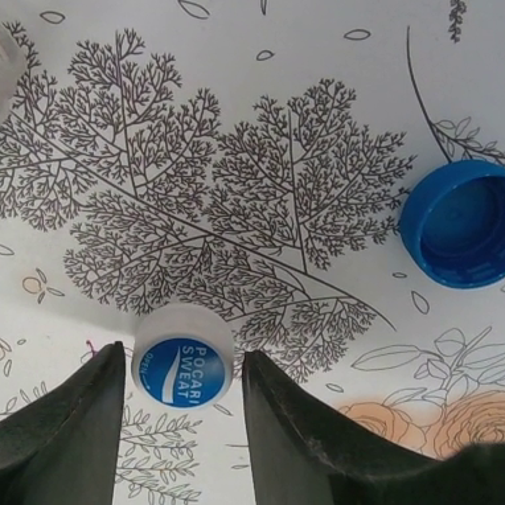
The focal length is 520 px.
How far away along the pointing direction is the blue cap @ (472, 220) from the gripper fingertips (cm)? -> 2.1
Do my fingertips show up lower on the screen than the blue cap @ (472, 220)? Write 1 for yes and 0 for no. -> 1
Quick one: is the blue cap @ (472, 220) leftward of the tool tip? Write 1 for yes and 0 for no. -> 0
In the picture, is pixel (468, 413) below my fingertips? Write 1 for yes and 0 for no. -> 1
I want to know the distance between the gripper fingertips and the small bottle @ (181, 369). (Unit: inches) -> 0.4
